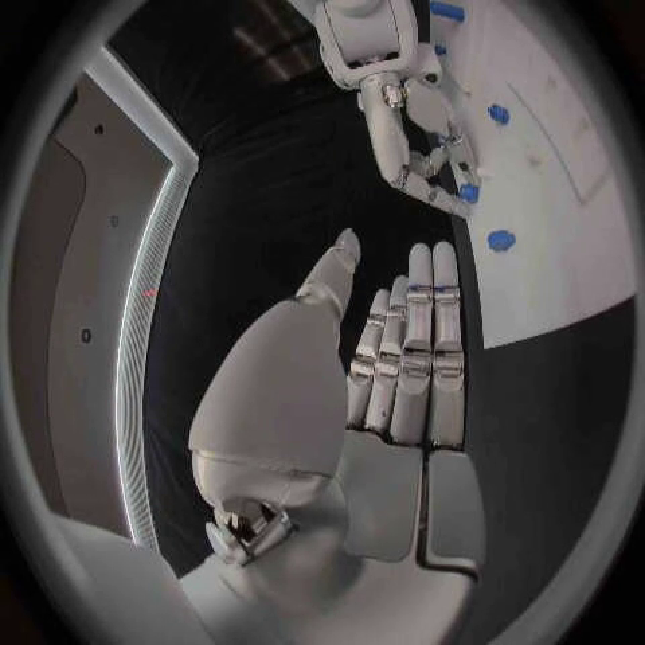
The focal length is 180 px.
- How far into the scene is the spot at (186, 414), counting from the camera in m?
- 0.756 m.
- The spot at (174, 198) — depth in m?
- 1.096 m.
- What's the straight distance from the spot at (186, 414) over to the spot at (174, 198) in m?
- 1.391 m.
- Find the depth of the spot at (194, 319). I need it in m.
- 0.862 m.
- Distance from camera to the spot at (273, 141) minus distance to the spot at (218, 285): what is it in m?
- 0.178 m.
